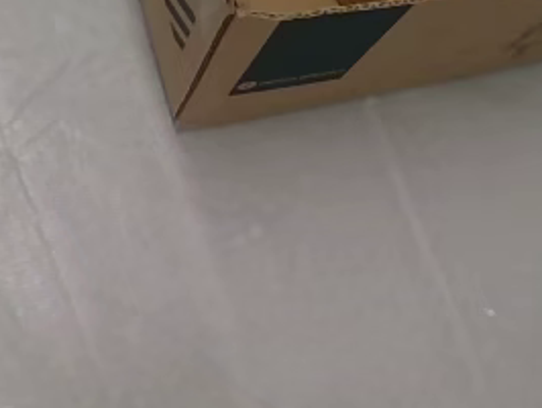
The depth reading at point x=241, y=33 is 28.3cm.
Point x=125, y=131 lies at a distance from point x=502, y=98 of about 19.6cm.
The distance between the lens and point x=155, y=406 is 33.3cm.
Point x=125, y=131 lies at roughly 36.1cm from the camera.
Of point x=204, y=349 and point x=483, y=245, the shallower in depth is point x=204, y=349.
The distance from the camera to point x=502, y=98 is 42.9cm.
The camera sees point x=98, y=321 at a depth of 33.5cm.
